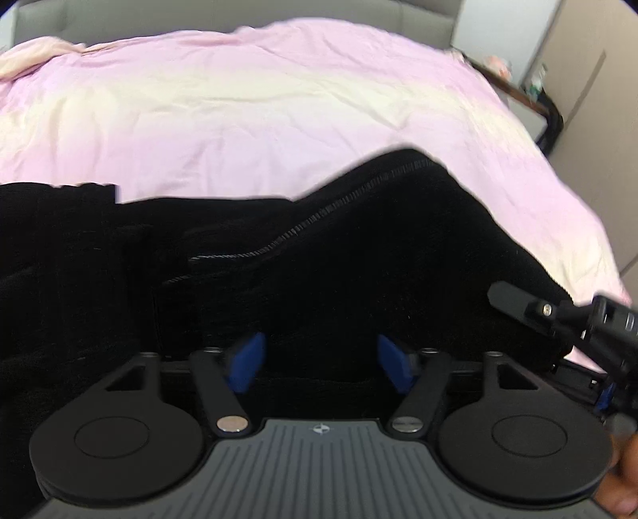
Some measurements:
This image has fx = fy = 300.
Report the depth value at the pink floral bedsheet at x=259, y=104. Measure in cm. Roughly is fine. Roughly 41 cm.
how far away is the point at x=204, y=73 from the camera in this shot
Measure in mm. Roughly 449 mm.
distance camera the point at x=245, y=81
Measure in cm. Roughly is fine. Roughly 45 cm.
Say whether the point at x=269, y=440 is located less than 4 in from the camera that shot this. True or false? True.
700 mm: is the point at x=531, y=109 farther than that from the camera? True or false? True.
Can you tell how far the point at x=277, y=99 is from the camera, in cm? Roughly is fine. Roughly 43 cm.
